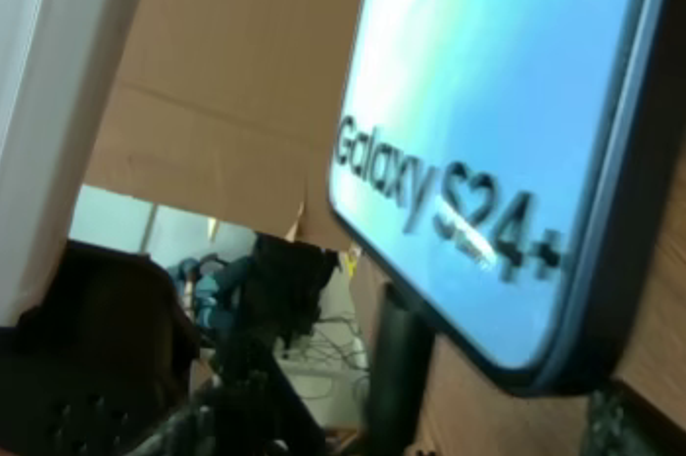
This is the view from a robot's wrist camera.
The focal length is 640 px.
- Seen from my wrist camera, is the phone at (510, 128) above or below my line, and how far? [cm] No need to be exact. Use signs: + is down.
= -5
